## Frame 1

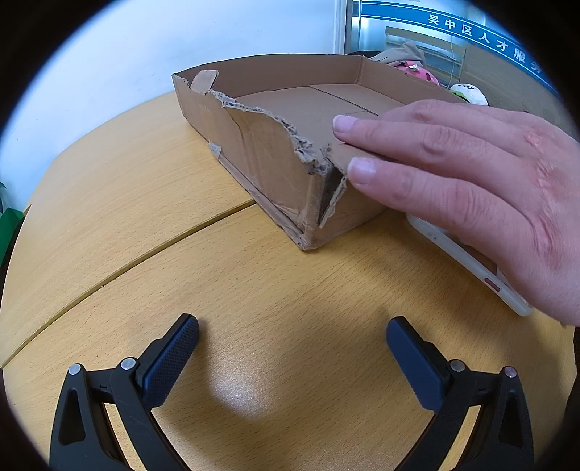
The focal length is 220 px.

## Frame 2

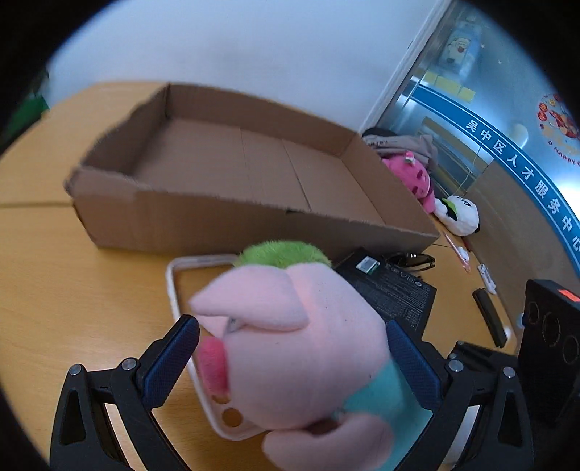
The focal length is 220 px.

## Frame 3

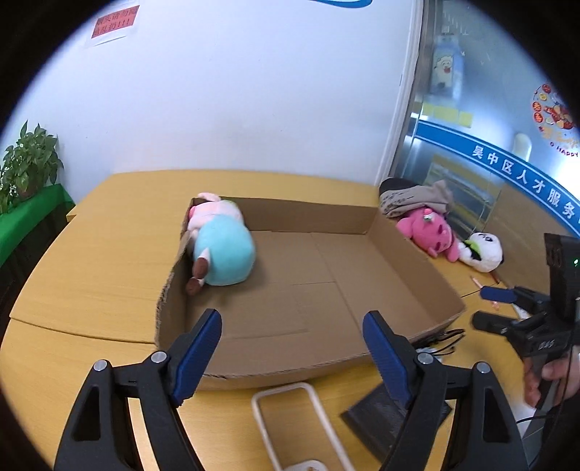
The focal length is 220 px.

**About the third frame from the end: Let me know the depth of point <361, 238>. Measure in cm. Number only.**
15.7

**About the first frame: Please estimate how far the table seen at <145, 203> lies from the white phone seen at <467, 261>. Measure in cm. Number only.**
29.1

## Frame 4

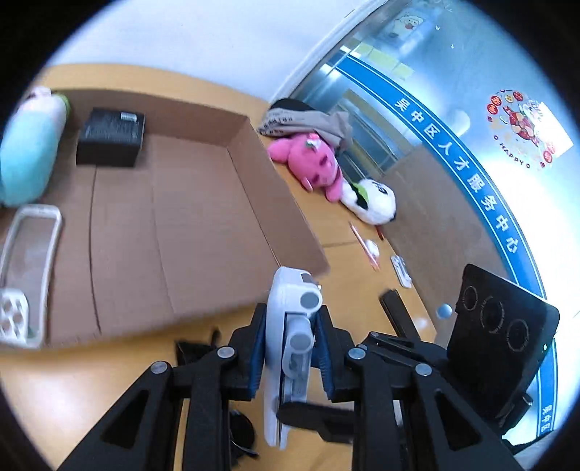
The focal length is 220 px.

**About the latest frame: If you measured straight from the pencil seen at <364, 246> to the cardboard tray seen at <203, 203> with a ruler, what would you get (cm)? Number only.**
41.0

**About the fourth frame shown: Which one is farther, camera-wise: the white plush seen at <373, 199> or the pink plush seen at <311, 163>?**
white plush

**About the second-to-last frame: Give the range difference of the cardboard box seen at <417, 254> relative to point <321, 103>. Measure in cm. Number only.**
-40.4

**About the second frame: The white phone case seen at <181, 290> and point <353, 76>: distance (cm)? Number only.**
109.6

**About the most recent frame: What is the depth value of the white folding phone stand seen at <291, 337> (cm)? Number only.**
9.0

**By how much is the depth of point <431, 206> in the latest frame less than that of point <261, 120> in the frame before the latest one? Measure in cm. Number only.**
18.7

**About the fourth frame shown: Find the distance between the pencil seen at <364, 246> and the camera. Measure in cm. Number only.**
55.4

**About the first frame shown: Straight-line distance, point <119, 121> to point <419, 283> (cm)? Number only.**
74.9

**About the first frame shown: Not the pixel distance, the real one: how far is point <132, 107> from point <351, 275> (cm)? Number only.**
91.1

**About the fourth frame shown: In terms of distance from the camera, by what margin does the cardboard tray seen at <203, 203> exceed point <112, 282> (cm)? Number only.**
13.1

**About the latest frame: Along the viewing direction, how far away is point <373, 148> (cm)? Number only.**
73.3

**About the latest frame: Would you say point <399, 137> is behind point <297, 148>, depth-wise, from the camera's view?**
yes

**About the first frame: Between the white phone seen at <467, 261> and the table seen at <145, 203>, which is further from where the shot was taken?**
table

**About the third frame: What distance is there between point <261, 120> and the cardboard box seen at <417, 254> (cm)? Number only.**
77.0

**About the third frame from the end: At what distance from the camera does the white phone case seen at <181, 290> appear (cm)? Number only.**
17.0

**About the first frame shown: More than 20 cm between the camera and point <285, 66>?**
yes

